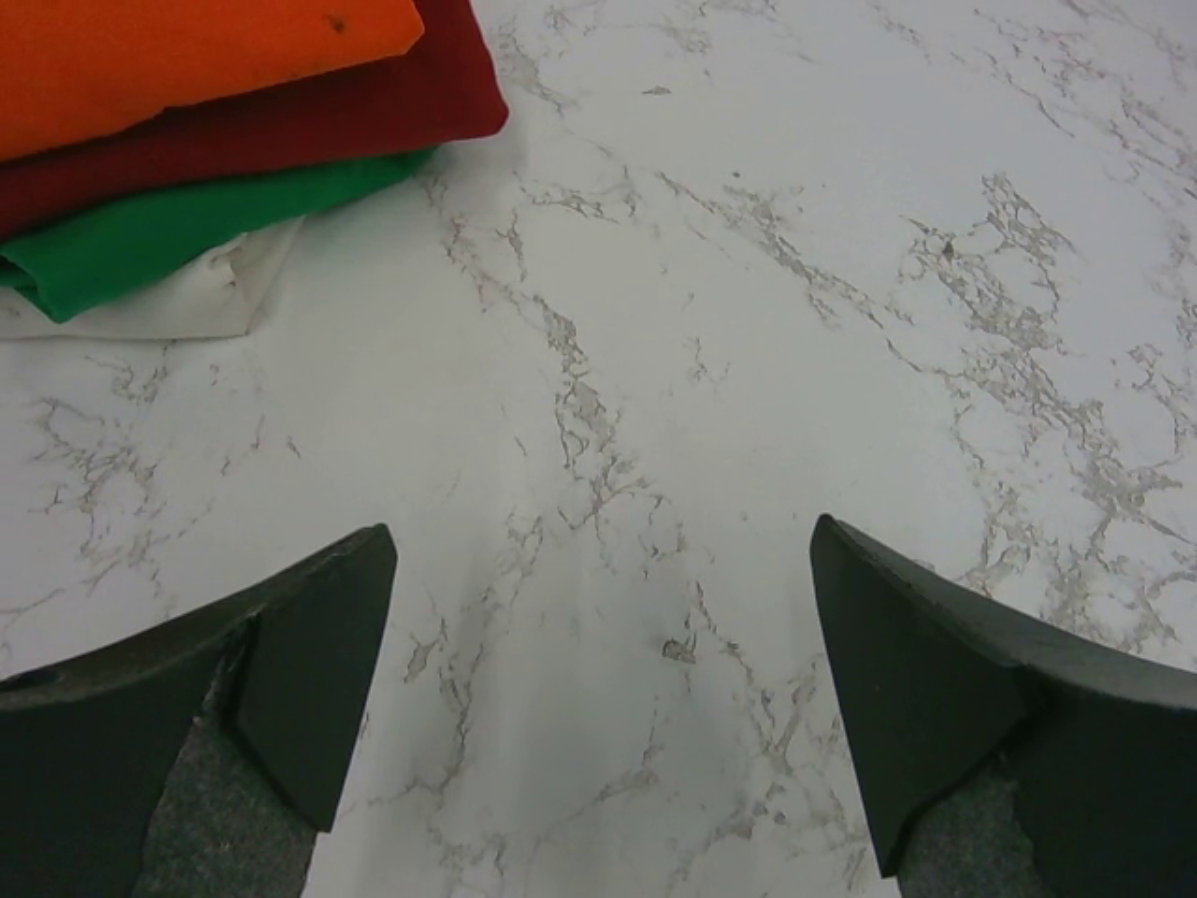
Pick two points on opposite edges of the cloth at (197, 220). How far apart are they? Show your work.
Actual size ≈ 11.5 cm
Edges: (17, 287), (365, 159)
Size in the image = √((365 - 17)² + (287 - 159)²) = 371 px
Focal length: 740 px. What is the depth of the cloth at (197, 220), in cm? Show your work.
Distance = focal length × actual size / size in the image = 740 × 11.5 / 371 = 22.9 cm
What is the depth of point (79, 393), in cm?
24.4
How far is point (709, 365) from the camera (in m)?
0.256
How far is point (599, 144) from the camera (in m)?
0.311
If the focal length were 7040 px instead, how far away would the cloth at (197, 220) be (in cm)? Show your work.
Distance = focal length × actual size / size in the image = 7040 × 11.5 / 371 = 218.2 cm
